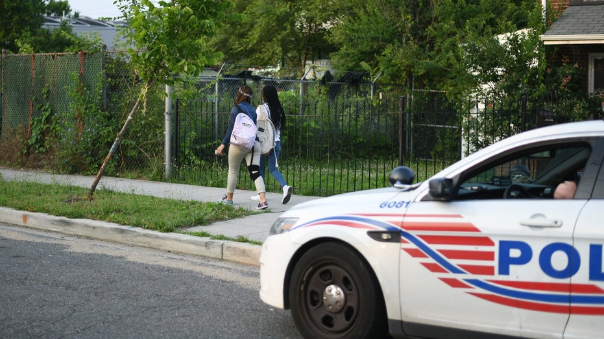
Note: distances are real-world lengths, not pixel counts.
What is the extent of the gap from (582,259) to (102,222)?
695cm

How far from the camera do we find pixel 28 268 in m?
7.40

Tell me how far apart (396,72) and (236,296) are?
55.1 feet

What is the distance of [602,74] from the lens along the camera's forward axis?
16.6 metres

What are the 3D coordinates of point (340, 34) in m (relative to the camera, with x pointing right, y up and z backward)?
(1.31, 4.64, -24.94)

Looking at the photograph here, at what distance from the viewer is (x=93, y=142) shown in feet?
48.2

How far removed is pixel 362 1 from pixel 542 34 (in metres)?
11.7

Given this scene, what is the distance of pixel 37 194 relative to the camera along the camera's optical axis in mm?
11500

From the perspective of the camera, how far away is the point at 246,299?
20.6ft

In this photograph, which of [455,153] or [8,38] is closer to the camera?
[455,153]

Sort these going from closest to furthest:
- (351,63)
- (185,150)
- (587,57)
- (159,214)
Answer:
1. (159,214)
2. (185,150)
3. (587,57)
4. (351,63)

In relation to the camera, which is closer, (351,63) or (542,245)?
(542,245)

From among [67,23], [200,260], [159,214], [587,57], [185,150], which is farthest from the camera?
[67,23]

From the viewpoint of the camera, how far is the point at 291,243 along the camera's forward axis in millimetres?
4945

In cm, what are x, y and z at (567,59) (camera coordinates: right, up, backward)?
(598, 249, -1642)

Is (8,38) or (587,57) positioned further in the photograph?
(8,38)

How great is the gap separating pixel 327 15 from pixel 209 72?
6.77 meters

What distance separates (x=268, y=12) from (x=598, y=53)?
61.5 ft

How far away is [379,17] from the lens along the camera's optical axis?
74.6 ft

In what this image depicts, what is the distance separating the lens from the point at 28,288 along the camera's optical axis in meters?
6.51

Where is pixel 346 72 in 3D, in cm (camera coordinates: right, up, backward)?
(145, 313, -2359)

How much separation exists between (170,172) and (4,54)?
6334 mm

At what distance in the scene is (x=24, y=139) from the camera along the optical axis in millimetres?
16156
